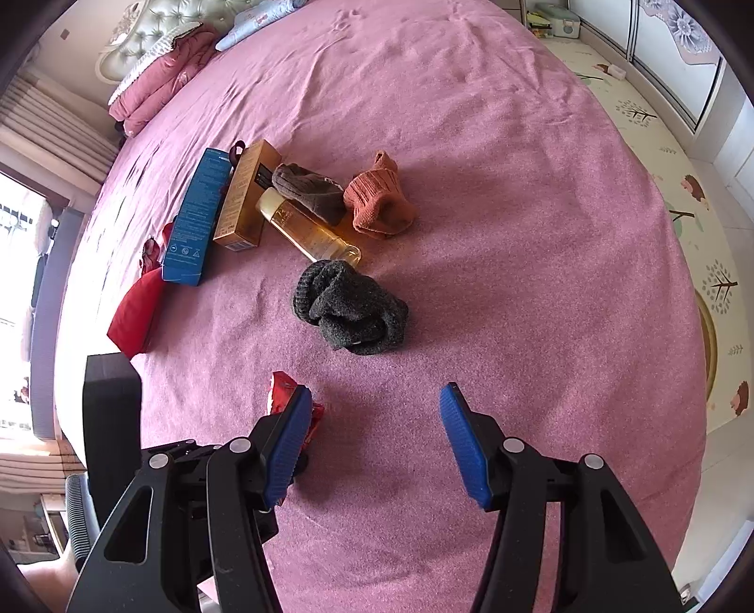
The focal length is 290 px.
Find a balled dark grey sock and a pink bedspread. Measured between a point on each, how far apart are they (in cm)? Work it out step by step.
Balled dark grey sock: pixel (357, 316), depth ≈ 16.9 cm
Pink bedspread: pixel (540, 273), depth ≈ 17.3 cm
Difference in the image plane ≈ 12.6 cm
Depth difference = 17.3 - 16.9 = 0.4 cm
Total distance = sqrt(difference in the image plane^2 + depth difference^2) = sqrt(12.6^2 + 0.4^2) = 12.6 cm
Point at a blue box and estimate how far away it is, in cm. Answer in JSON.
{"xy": [192, 228], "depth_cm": 26.2}
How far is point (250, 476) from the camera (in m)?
0.068
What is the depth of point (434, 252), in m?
0.201
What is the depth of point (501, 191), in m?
0.196
